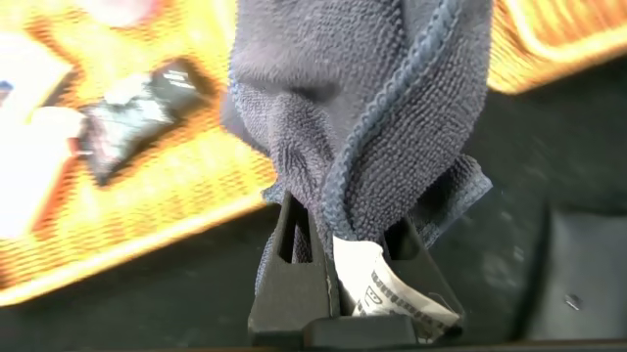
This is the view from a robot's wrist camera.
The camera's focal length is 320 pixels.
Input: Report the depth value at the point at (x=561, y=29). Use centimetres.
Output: 30.3 centimetres
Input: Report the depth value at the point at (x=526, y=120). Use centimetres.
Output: 29.7 centimetres
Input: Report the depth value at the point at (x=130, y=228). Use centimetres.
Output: 28.3 centimetres
